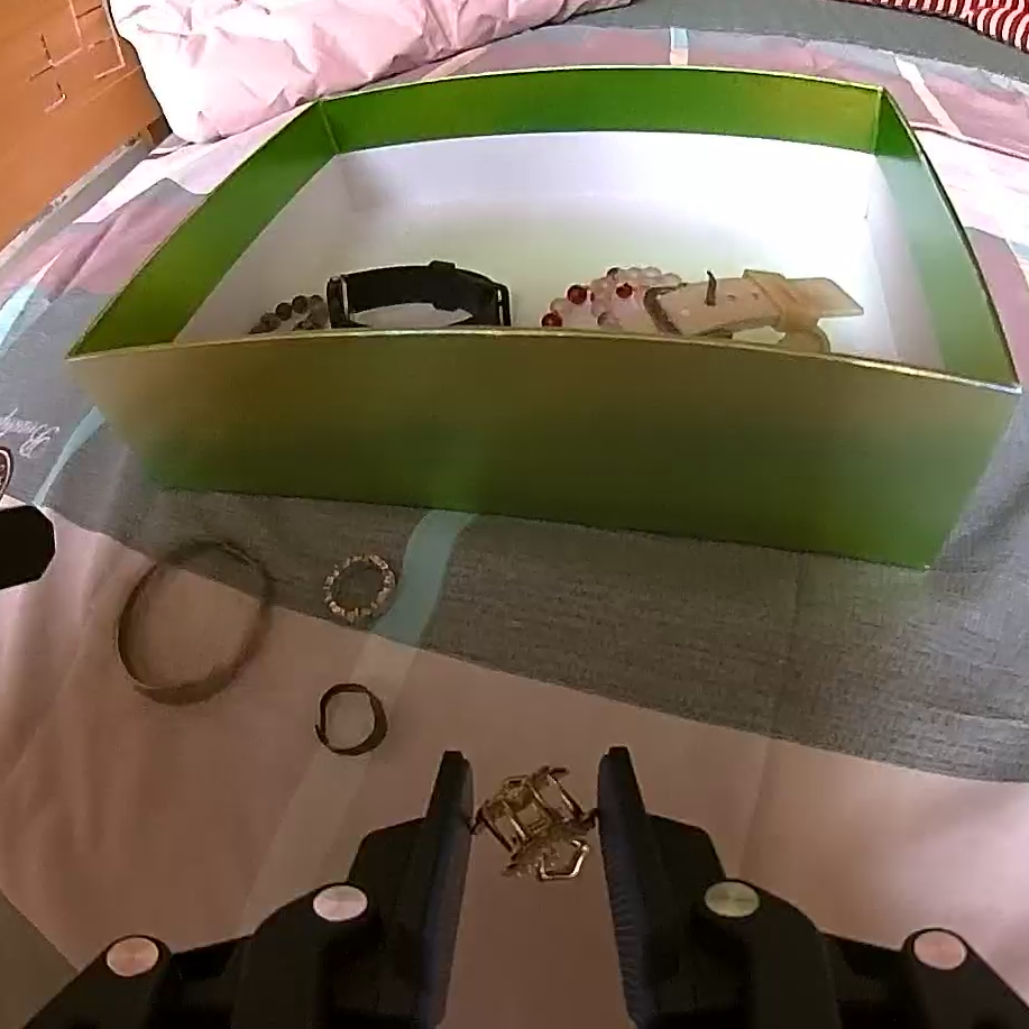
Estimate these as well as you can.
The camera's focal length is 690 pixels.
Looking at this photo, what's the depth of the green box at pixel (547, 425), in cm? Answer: 16.3cm
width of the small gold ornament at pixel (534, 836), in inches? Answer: 0.7in
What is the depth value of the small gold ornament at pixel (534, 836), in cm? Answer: 12.5cm
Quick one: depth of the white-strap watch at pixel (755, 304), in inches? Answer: 6.2in
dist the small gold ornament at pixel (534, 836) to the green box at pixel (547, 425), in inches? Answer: 3.7in
